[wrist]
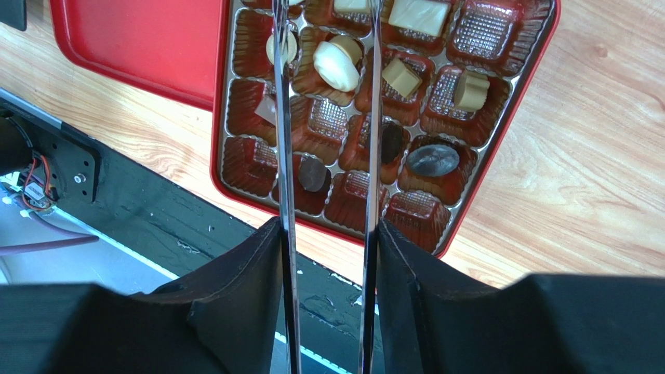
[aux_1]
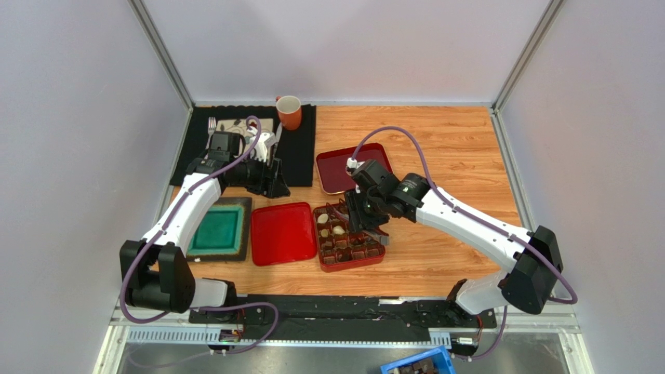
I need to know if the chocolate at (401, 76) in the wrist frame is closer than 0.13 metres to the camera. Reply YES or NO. NO
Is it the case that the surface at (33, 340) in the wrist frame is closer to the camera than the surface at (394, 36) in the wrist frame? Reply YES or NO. YES
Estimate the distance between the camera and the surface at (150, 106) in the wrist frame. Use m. About 0.316 metres.
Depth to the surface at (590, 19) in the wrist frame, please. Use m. The camera is 0.204 metres from the surface at (590, 19) in the wrist frame.
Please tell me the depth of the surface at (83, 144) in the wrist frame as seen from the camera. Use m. The camera is 0.351 metres from the surface at (83, 144) in the wrist frame.
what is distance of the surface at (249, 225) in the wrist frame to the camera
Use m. Roughly 0.344 metres.
